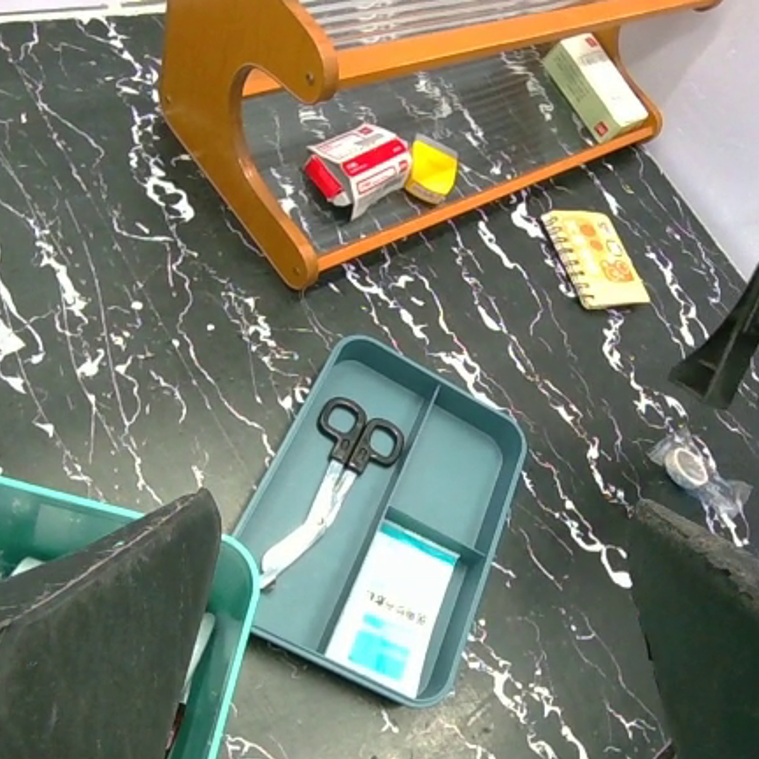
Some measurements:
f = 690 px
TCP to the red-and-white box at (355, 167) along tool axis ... 16.3 in
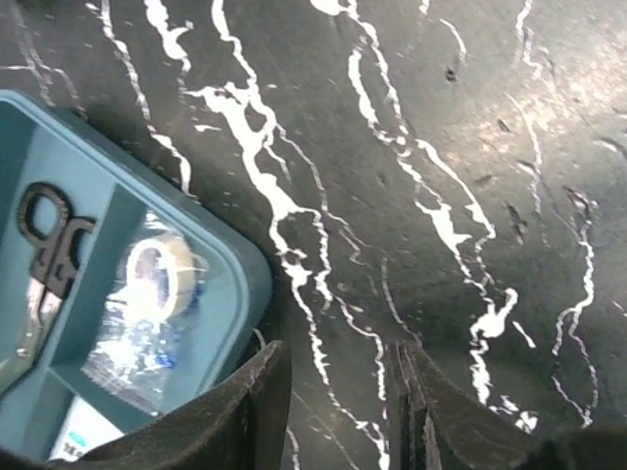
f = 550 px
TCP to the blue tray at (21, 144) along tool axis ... 5.4 in
